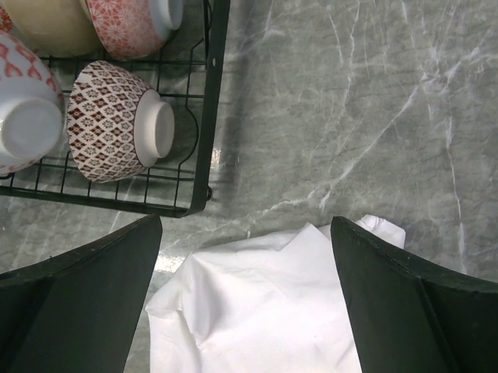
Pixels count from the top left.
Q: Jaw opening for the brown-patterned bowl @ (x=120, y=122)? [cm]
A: 9.6 centimetres.
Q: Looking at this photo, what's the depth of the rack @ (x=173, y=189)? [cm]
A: 35.9 centimetres.
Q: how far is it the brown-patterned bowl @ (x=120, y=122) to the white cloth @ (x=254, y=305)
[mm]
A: 228 millimetres.
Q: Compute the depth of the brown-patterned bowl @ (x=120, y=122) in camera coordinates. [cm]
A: 25.5 centimetres.
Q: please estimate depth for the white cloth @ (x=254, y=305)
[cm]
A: 33.1 centimetres.
